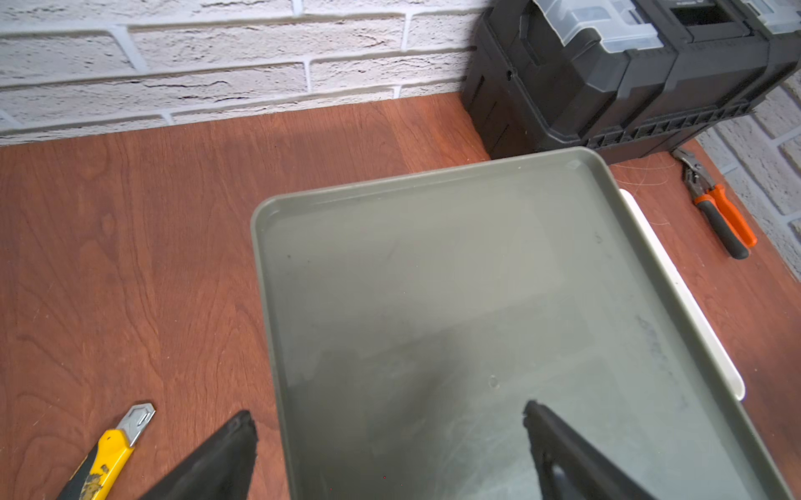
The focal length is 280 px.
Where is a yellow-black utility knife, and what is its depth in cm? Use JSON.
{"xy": [90, 483], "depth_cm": 23.4}
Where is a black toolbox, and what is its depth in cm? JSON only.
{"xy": [552, 94], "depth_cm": 31.3}
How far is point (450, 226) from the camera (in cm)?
14.7
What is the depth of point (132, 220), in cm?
32.9
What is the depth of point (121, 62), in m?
0.30
